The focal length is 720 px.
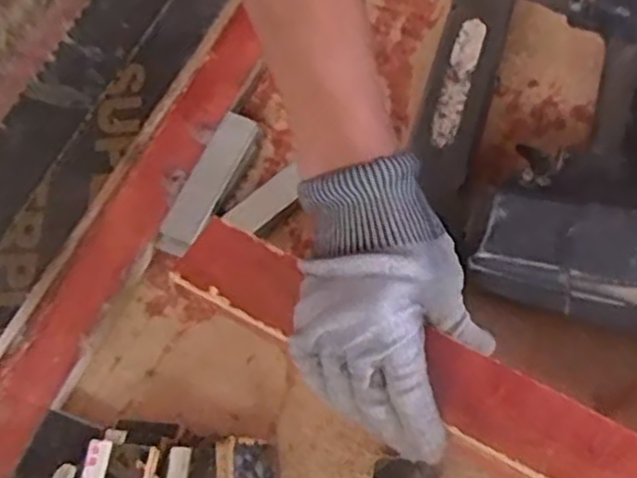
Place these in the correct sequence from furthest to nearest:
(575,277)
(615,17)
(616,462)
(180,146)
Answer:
(180,146) > (615,17) > (575,277) > (616,462)

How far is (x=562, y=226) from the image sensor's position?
0.43m

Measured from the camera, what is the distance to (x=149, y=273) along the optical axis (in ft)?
1.81

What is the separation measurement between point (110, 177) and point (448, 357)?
0.967 feet

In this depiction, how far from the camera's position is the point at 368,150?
0.40 meters

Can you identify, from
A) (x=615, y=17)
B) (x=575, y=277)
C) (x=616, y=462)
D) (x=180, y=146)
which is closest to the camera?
(x=616, y=462)

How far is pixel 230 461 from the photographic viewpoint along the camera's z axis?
1.442ft

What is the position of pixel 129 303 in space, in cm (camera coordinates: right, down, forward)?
(-13.0, 4.8, 55.1)

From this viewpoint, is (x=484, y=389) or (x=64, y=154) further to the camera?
(x=64, y=154)

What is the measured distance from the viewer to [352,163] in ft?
1.31

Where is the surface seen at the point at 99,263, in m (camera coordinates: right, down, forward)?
(-0.148, 0.020, 0.552)

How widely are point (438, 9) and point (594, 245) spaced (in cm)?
26.9

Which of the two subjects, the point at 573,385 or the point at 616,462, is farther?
the point at 573,385

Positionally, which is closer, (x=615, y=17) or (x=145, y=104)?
(x=615, y=17)

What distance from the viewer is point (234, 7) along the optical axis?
2.033ft

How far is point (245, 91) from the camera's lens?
59.2 centimetres

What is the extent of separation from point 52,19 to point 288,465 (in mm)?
436

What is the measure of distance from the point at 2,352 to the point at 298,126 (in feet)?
0.92

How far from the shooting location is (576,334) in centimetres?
46.9

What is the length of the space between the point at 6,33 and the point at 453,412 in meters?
0.52

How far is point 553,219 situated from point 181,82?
1.024ft

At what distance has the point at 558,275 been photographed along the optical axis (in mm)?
421

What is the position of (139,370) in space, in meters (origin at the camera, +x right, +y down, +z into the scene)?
(-0.120, 0.093, 0.530)
